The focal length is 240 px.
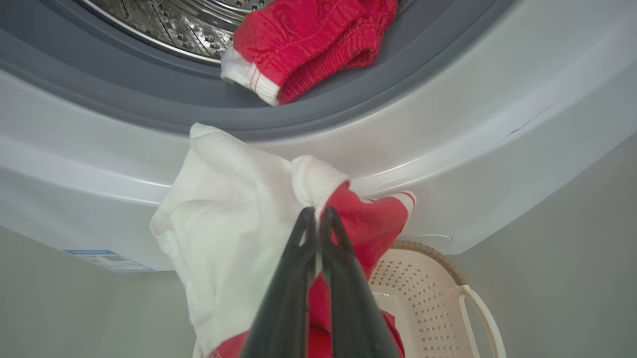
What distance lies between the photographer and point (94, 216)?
0.734ft

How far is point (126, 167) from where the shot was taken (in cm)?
20.6

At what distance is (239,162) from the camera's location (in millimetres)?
156

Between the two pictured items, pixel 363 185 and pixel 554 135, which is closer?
pixel 554 135

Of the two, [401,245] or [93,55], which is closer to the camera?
[93,55]

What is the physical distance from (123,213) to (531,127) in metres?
0.351

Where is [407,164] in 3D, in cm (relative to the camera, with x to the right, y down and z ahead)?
(8.3, -2.4, 22.5)

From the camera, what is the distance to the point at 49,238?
0.854 ft

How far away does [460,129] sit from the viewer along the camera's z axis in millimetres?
186

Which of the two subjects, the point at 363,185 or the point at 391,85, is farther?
the point at 363,185

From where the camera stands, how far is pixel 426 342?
1.013 feet

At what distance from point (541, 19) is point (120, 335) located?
0.548 m

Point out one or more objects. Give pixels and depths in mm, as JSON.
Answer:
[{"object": "blue label", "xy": [107, 259], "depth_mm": 325}, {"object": "perforated steel drum", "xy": [174, 25], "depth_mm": 352}]

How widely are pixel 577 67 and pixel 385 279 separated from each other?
31.5 centimetres

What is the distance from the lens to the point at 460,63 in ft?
0.468

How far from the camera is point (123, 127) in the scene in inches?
6.99

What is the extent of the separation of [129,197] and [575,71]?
337 millimetres

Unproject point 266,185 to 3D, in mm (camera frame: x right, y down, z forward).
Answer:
(-31, -3, 146)
